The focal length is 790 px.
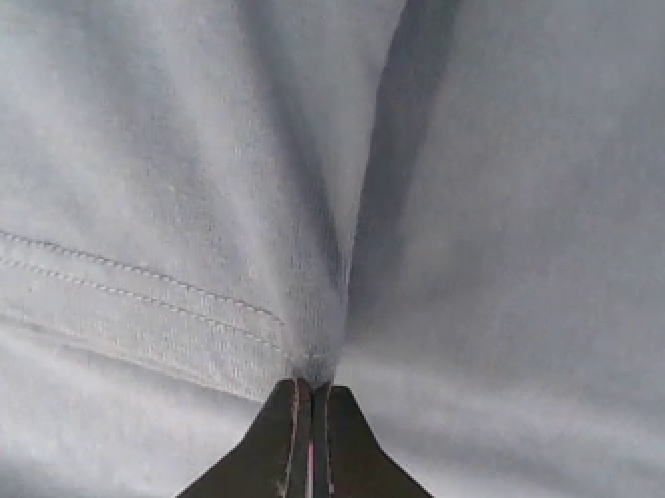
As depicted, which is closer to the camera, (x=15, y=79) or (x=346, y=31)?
(x=346, y=31)

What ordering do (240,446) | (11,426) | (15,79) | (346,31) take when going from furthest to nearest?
1. (11,426)
2. (15,79)
3. (346,31)
4. (240,446)

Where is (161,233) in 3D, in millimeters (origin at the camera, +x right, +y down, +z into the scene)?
(-34, -3, 158)

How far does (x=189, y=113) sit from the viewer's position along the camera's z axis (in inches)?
5.58

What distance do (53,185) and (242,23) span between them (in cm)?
5.6

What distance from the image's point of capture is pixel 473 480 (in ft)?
0.57

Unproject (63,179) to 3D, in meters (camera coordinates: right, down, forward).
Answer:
(-0.054, -0.014, 0.157)

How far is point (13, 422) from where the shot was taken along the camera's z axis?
203 mm

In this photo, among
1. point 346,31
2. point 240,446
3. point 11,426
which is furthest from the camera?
point 11,426

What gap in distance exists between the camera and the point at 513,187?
13.6cm

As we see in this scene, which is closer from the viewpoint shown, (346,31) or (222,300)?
(346,31)

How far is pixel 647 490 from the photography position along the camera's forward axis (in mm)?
162

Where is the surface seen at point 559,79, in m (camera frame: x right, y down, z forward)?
(0.036, -0.026, 0.125)

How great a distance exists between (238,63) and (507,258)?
0.192 ft

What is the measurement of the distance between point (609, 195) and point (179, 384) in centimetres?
10.1

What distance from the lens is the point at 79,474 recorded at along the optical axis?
0.677 ft

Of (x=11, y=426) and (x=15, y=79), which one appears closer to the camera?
(x=15, y=79)

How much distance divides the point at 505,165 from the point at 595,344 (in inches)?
1.59

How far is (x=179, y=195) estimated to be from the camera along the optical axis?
15.2 centimetres

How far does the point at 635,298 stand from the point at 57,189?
0.371 feet

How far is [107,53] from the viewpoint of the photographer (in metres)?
0.14

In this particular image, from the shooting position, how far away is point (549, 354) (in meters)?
0.15

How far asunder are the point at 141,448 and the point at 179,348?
3.9 cm
